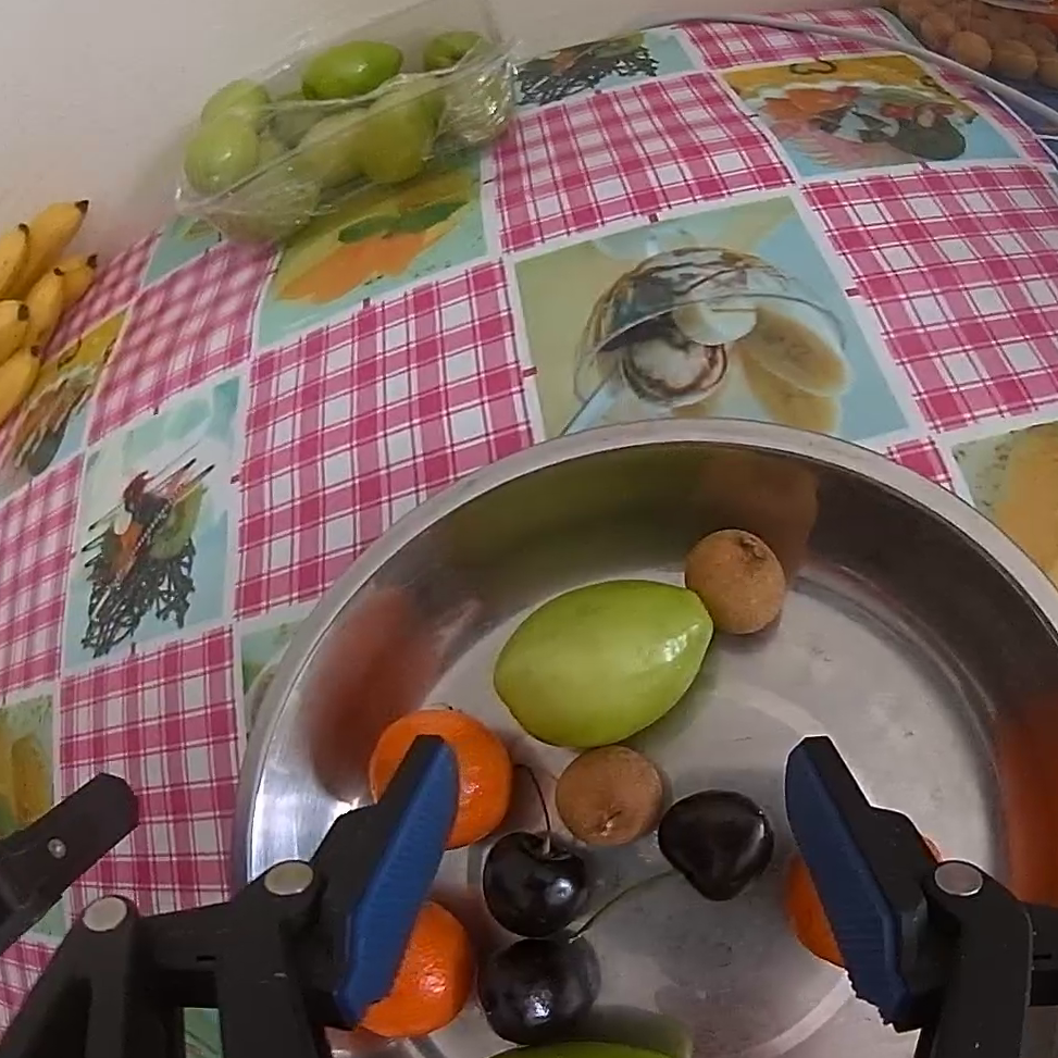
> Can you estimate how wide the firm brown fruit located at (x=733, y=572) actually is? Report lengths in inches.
I'd estimate 1 inch.
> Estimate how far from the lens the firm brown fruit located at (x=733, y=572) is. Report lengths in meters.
Around 0.17 meters.
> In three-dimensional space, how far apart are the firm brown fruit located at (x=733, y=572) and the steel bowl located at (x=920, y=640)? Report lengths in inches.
It comes to 2 inches.
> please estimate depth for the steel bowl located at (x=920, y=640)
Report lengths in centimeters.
Looks like 17 centimeters.
